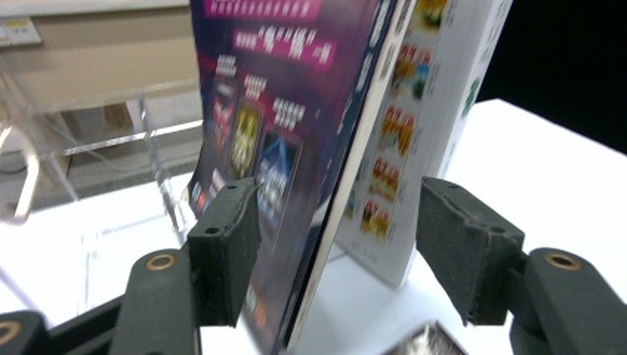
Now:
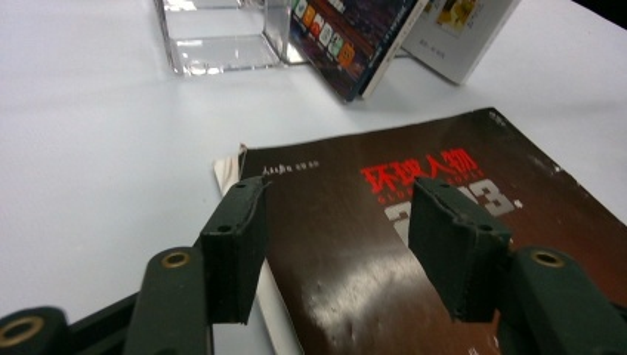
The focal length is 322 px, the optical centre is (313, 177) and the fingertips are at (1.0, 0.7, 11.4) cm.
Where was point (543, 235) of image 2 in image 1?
out of view
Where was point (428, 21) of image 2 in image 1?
[353, 227]
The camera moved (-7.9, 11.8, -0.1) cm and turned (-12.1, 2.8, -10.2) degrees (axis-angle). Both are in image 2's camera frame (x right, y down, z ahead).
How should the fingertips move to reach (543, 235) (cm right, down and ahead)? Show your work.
In image 1: out of view, so can't triangulate
Estimated depth ≈ 17.5 cm
Right of the camera ≈ 12.7 cm
Down from the camera ≈ 3.2 cm
From the fingertips = (right, down, depth) - fingertips = (12.7, 3.2, 17.5) - (1.0, 0.7, 11.4) = (11.7, 2.5, 6.1) cm
Would closing now pinch that exact spot? no
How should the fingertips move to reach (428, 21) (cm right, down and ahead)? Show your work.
In image 1: (353, 227)
Lens distortion: small
Without the rotation = (353, 227) rotated by (12.1, -2.8, 10.2) degrees = (333, 164)
Disparity in y = 164 - 21 = 143 px
Pixels from centre = 164 - 177 = -13 px
Depth = (focal length · move down - pixels from centre · move ahead) / disparity = (322 · 11.8 - (-13) · (-0.1)) / 143 = (3799.6 - 1.3) / 143 = 3798.3 / 143 = 26.6 cm
Right of the camera ≈ 9.6 cm
Down from the camera ≈ -13.0 cm
From the fingertips = (right, down, depth) - fingertips = (9.6, -13.0, 26.6) - (1.0, 0.7, 11.4) = (8.6, -13.7, 15.2) cm
Would closing now pinch that exact spot? no
